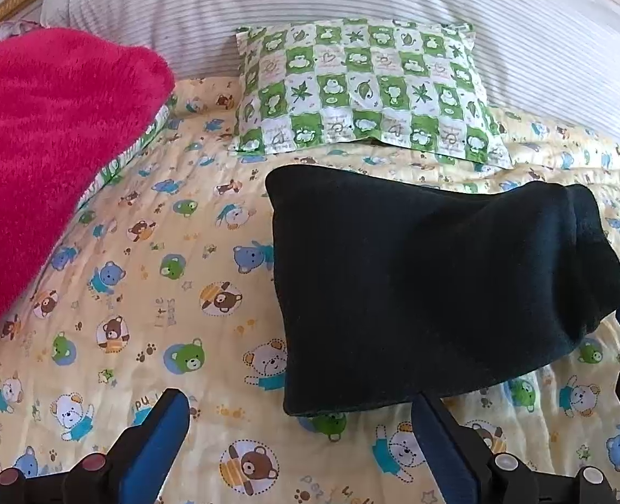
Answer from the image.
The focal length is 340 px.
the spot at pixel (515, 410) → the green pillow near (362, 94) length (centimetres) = 35.4
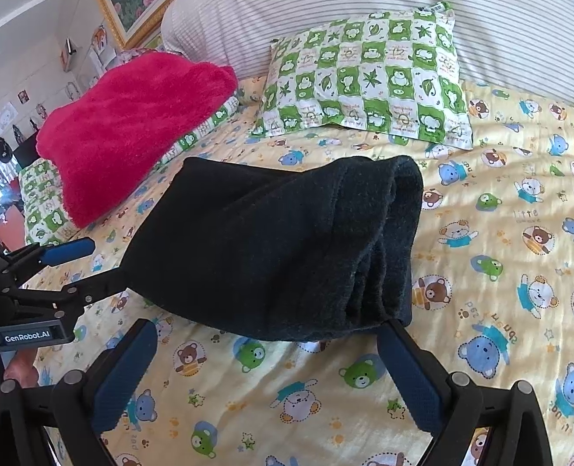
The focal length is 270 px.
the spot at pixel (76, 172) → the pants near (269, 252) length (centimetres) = 42.4
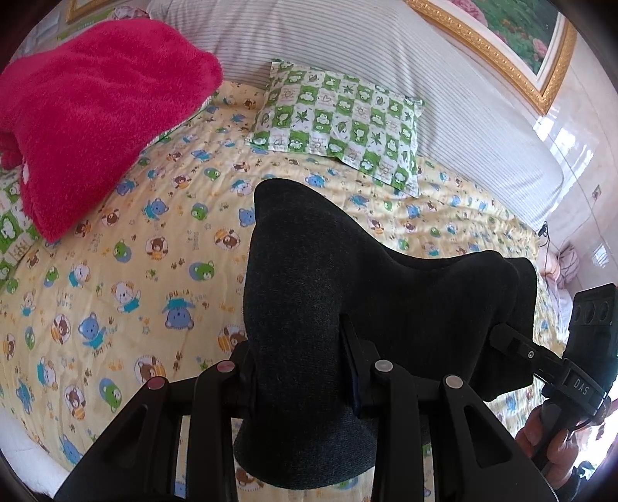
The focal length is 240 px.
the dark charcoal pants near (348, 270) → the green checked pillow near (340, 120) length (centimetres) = 36.9
